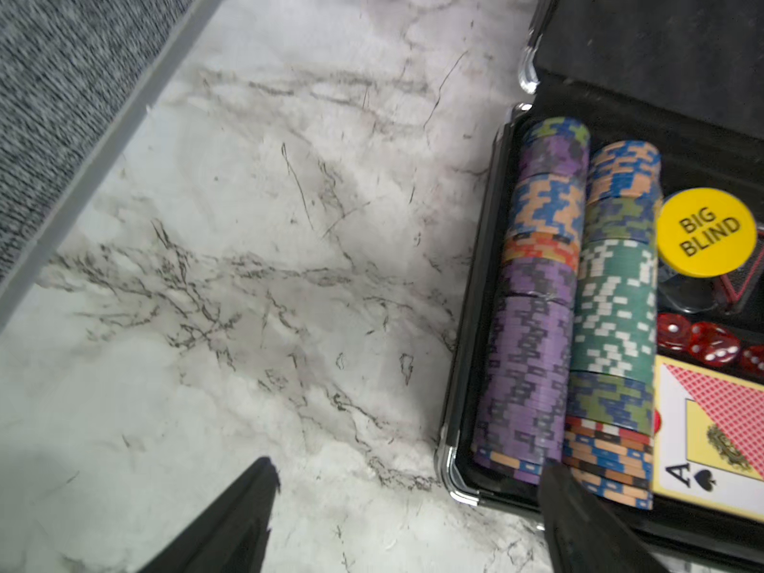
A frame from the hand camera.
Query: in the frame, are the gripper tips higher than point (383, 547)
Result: Yes.
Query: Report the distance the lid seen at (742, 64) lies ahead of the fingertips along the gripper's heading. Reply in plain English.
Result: In the pointing direction, the distance still to close between the jaws and the lid seen at (742, 64) is 15.9 cm.
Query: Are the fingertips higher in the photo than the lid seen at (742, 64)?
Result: No.
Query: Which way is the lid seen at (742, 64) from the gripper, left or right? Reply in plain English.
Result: Relative to the end effector, the lid seen at (742, 64) falls on the right.
